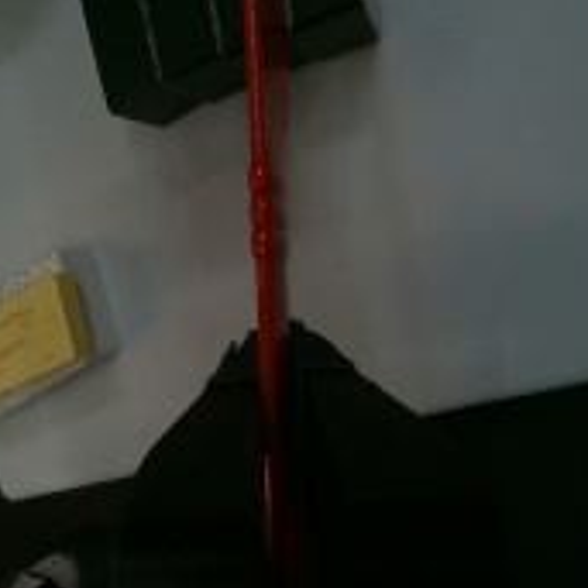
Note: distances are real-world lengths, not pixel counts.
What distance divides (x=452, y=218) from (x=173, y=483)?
5.08 inches

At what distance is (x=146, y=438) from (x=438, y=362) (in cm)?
11.6

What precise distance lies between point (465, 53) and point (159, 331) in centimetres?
13.2

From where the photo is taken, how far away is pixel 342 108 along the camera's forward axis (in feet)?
0.621

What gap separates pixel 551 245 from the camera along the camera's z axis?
0.175m

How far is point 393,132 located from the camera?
18.5cm

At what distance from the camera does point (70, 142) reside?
220mm

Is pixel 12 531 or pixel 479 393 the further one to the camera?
pixel 12 531

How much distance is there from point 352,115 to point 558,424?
0.329 feet

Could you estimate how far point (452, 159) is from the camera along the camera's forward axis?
7.12 inches

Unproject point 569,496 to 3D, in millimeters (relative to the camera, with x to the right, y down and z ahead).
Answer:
(86, 48, 177)

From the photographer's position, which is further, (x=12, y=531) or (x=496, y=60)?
(x=12, y=531)

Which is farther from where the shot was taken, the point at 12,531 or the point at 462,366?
the point at 12,531

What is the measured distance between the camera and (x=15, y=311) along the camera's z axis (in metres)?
0.186

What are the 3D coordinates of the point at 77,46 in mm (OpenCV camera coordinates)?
(-89, -77, 217)

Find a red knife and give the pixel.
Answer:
(256, 115)

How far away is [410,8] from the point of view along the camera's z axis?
0.182m

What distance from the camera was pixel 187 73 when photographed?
6.55 inches
